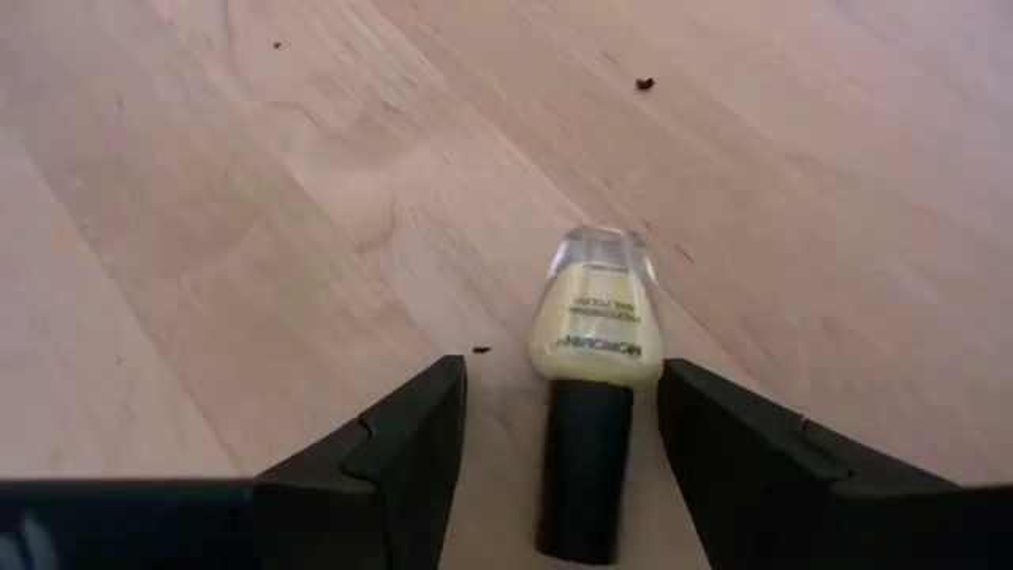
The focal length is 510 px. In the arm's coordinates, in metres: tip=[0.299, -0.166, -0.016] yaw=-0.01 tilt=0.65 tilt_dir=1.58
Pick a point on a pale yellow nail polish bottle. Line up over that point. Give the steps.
Pale yellow nail polish bottle: at (594, 325)
Spot straight below the gripper: (559, 375)
Error right in the image ≈ 0.005 m
Error up in the image ≈ 0.007 m
Image right, in the arm's axes = (cos(yaw), sin(yaw)) = (cos(-0.01), sin(-0.01)) = (1.000, -0.010)
Image up, in the arm's axes = (-sin(yaw), cos(yaw)) = (0.010, 1.000)
Move = error right × image right + error up × image up = 0.005 × (1.000, -0.010) + 0.007 × (0.010, 1.000) = (0.005, 0.007) m
Goal = tip + move = (0.299, -0.166) + (0.005, 0.007) = (0.304, -0.159) m
Length of the move = √(0.005² + 0.007²) = 0.009 m
Already lined up (within 0.02 m)? 0.009 < 0.02, so yes
